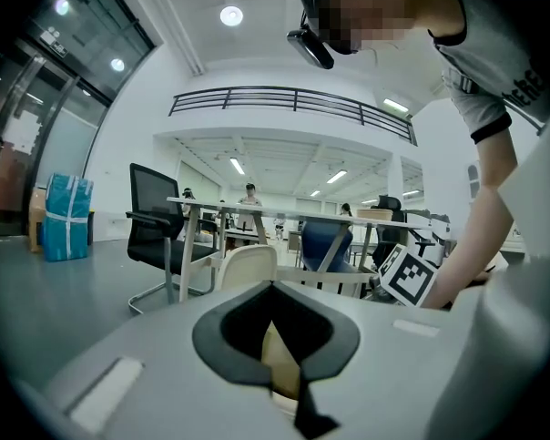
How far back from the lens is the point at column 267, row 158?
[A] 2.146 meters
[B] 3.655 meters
[B]
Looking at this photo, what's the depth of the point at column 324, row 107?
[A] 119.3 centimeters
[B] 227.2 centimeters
[B]
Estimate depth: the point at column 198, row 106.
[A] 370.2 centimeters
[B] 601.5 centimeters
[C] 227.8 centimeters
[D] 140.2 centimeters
[C]
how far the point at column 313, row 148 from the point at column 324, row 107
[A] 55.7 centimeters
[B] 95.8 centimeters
[B]
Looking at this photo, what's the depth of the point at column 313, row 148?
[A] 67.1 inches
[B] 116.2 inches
[B]
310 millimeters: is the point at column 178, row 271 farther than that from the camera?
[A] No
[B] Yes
[B]
